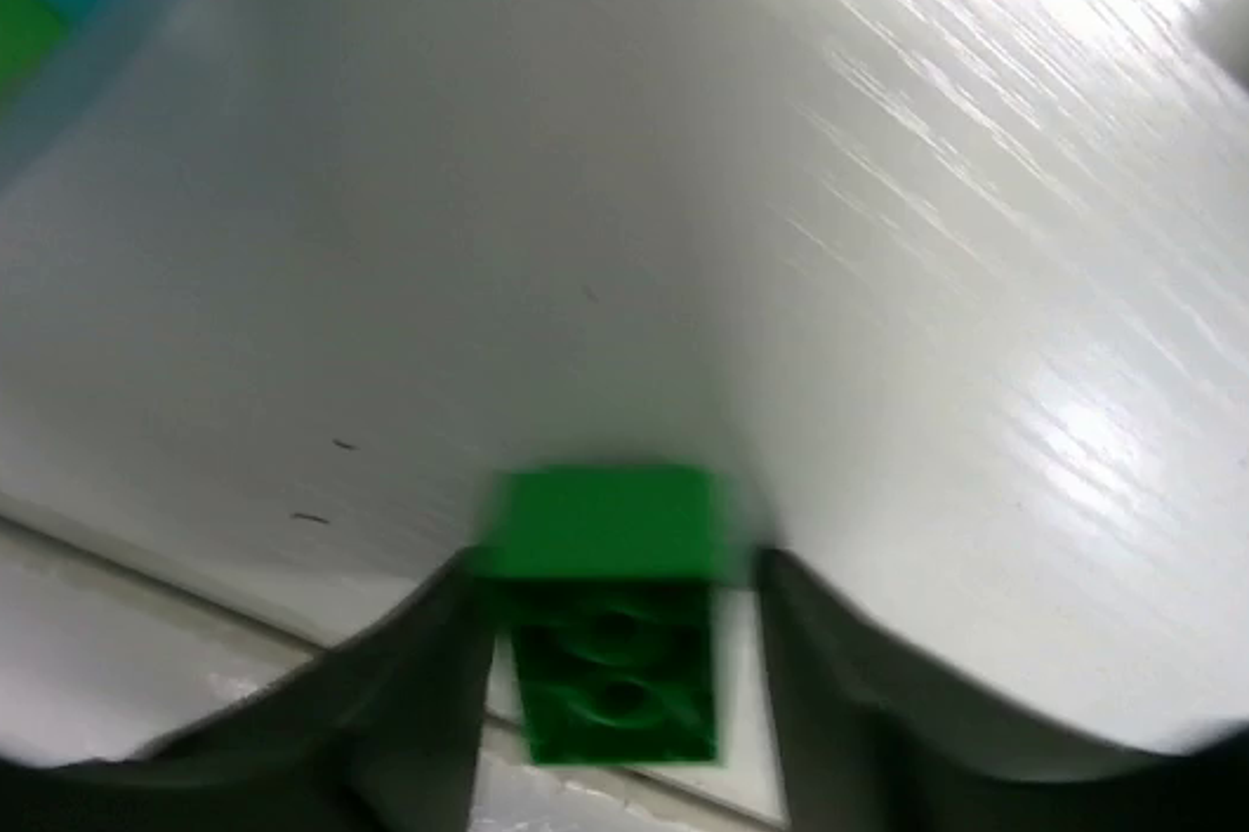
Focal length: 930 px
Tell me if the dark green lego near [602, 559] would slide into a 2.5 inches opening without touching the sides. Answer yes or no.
Yes
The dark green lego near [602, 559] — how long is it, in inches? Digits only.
1.8
